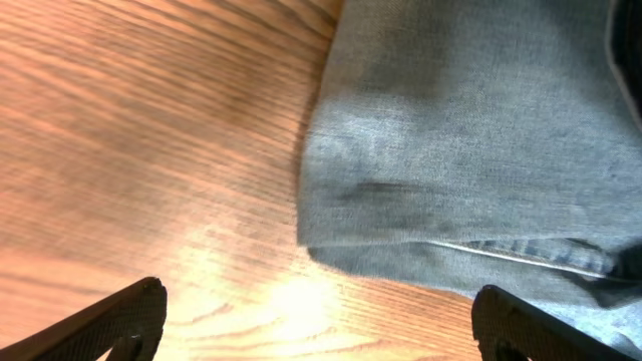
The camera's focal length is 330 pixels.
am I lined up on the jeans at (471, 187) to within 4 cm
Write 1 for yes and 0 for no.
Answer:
0
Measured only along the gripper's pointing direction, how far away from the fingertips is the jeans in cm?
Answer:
7 cm
